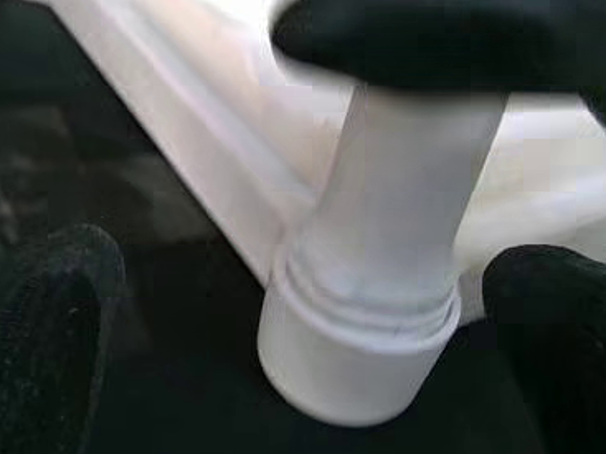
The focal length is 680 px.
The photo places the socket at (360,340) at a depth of 17 cm.
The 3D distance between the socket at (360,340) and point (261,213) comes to 6 cm.
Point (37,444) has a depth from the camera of 7 cm.
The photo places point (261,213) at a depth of 21 cm.
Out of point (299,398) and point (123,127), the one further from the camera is point (123,127).
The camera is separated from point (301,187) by 22 cm.
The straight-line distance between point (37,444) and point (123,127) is 22 cm.
